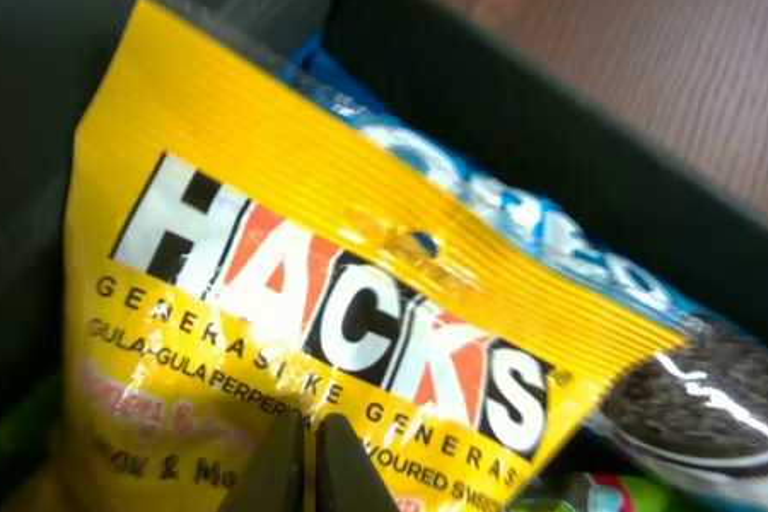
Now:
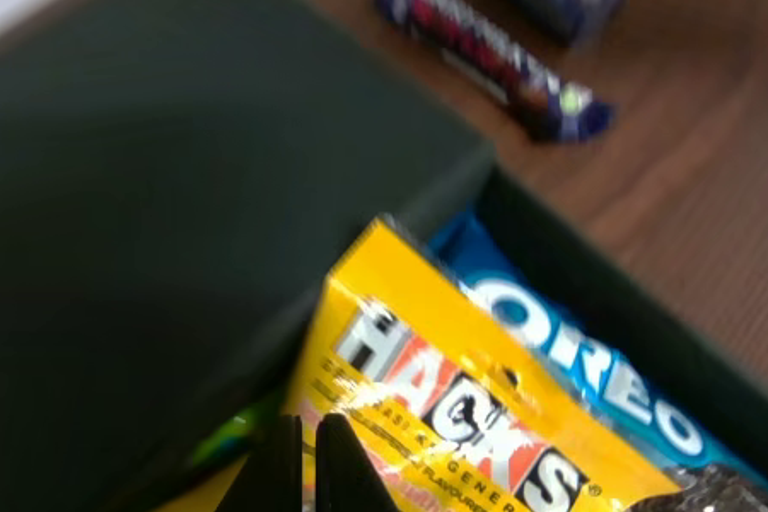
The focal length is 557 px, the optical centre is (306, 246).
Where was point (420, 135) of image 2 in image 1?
out of view
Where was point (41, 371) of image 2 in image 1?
out of view
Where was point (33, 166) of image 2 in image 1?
out of view
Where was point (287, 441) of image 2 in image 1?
on the gripper
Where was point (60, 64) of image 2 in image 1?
out of view
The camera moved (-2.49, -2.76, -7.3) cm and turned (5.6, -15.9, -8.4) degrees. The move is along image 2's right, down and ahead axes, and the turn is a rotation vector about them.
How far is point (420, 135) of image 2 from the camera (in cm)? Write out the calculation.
In image 1: out of view, so can't triangulate
Depth ≈ 20.0 cm
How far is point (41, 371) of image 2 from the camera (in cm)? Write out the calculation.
In image 1: out of view, so can't triangulate
Depth ≈ 16.9 cm
